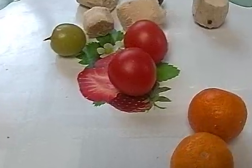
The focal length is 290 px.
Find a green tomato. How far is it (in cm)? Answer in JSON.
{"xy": [67, 39], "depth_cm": 21.0}
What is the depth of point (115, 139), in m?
0.181
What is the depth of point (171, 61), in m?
0.226
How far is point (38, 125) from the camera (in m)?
0.184
